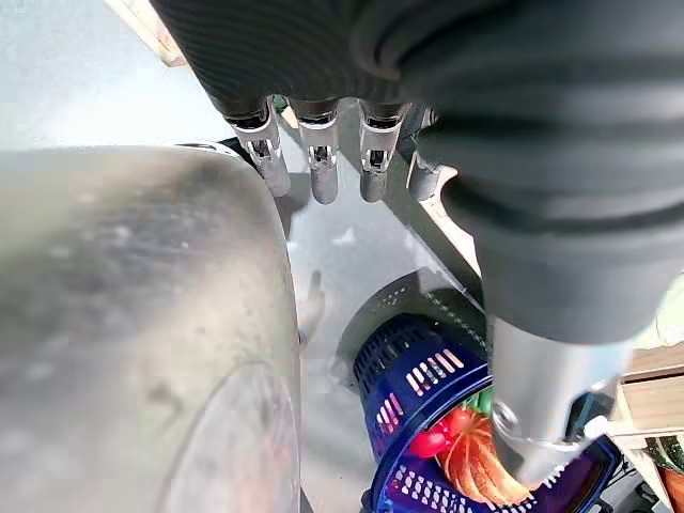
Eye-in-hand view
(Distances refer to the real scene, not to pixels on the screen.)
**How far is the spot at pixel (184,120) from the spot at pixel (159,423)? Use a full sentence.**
The vector from the spot at pixel (184,120) to the spot at pixel (159,423) has a length of 0.630 m.

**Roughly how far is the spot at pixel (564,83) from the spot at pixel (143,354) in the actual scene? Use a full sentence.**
The spot at pixel (143,354) lies at a distance from the spot at pixel (564,83) of about 0.117 m.

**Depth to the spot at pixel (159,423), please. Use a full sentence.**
The camera sees the spot at pixel (159,423) at a depth of 0.096 m.

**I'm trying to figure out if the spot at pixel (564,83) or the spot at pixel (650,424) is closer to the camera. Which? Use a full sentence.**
Comparing the spot at pixel (564,83) with the spot at pixel (650,424), the nearer to the camera is the spot at pixel (564,83).

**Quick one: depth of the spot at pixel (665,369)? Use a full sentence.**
Measured from the camera, the spot at pixel (665,369) is 0.494 m away.

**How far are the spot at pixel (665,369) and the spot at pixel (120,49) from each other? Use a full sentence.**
The distance separating the spot at pixel (665,369) and the spot at pixel (120,49) is roughly 0.971 m.

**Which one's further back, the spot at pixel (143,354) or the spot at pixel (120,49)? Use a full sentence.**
For the spot at pixel (143,354) versus the spot at pixel (120,49), the deeper object is the spot at pixel (120,49).

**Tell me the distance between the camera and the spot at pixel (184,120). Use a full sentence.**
The spot at pixel (184,120) has a depth from the camera of 0.588 m.

